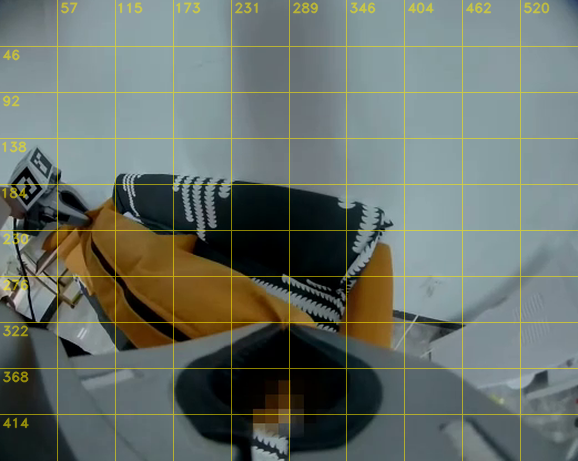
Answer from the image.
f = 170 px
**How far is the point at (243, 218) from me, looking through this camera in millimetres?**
550 mm

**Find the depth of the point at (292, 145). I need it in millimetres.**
415 mm

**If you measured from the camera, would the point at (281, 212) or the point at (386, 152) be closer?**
The point at (386, 152)

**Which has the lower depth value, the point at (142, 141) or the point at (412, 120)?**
The point at (412, 120)

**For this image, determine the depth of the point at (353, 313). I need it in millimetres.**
382 mm

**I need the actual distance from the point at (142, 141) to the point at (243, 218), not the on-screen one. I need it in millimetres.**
665 mm

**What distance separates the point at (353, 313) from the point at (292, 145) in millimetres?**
459 mm

